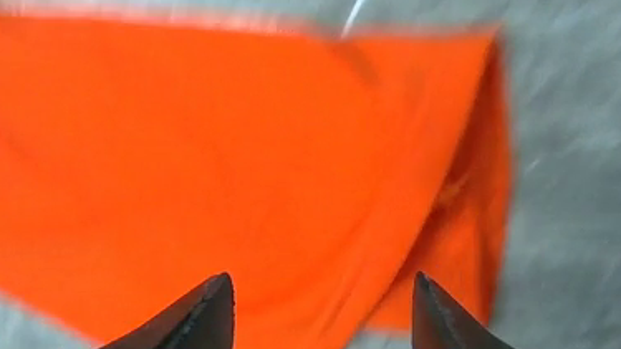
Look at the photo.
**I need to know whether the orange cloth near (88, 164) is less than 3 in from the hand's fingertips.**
no

